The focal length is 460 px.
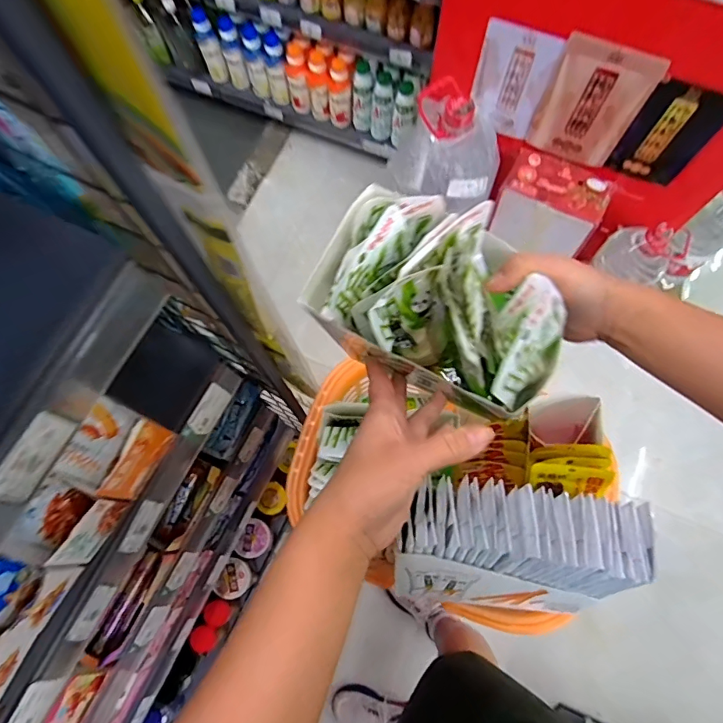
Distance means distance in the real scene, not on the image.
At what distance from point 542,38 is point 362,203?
86.8 centimetres

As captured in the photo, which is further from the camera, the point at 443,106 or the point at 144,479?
the point at 443,106

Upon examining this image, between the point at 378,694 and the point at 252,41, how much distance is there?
184.7 cm

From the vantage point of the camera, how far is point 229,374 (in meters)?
0.55

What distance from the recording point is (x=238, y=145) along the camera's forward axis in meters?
1.72

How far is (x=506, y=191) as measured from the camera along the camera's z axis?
1.12 m

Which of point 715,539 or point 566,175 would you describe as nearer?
point 566,175

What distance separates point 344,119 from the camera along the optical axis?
150.3 centimetres

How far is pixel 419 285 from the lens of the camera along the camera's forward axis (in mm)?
306

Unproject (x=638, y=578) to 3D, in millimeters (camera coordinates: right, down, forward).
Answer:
(260, 205, 423)

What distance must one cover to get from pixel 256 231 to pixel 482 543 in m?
1.32

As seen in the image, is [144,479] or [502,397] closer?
[502,397]

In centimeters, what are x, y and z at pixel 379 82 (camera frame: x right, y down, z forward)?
(5.0, -79.5, 138.2)

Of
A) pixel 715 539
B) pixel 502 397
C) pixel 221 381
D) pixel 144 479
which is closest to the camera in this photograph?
pixel 502 397

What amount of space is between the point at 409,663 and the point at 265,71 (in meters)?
1.78

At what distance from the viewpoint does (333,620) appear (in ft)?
0.80

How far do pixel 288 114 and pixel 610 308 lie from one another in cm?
150.7

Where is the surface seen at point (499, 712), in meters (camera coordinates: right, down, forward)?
(0.163, 0.416, 0.521)

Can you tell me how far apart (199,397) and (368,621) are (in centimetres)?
99.0

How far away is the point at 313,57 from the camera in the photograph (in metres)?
1.38

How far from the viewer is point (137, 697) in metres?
0.77

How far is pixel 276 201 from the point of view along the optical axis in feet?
5.03

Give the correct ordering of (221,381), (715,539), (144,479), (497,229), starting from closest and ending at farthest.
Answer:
(144,479) < (221,381) < (497,229) < (715,539)
